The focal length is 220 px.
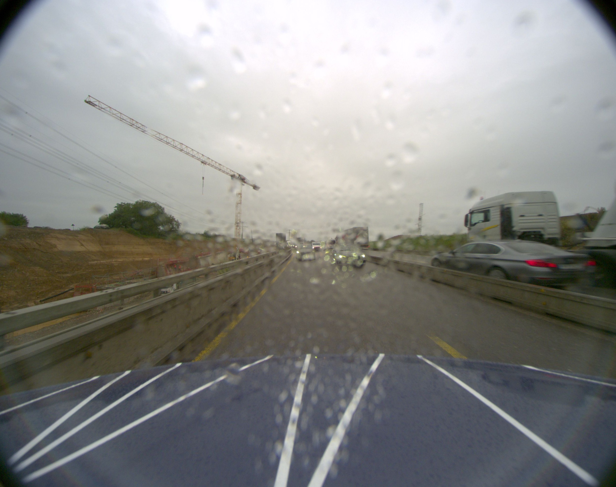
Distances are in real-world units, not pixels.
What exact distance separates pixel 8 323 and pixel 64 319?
4183 cm

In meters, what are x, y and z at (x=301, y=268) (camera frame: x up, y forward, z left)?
(-1.48, 14.11, 0.50)

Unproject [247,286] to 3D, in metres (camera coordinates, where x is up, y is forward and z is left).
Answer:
(-1.32, 7.00, 1.98)

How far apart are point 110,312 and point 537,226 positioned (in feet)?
40.4

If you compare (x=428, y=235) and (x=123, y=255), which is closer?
(x=428, y=235)

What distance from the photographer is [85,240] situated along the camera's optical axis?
2411 inches

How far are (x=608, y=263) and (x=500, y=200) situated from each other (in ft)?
19.9

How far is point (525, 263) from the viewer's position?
222 inches

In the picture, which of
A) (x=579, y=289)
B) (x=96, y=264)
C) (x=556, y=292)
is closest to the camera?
(x=579, y=289)

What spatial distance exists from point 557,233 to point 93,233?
96.6 m

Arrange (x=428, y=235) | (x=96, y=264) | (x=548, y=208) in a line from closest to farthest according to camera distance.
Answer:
(x=548, y=208)
(x=428, y=235)
(x=96, y=264)

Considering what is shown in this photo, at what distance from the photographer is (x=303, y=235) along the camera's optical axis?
57.3 meters

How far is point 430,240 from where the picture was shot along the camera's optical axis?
36429 millimetres

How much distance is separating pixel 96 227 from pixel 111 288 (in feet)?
167

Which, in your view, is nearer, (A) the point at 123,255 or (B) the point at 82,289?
(B) the point at 82,289

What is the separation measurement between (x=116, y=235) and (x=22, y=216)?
22.7 metres

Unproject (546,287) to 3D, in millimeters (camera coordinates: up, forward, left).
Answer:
(-959, 5052, -5549)

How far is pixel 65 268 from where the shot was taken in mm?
48824

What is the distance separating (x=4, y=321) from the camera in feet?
84.7

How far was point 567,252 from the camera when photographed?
4.79m

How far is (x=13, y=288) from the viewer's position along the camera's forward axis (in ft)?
117

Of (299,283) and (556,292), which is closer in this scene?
(556,292)

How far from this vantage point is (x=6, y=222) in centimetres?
5499
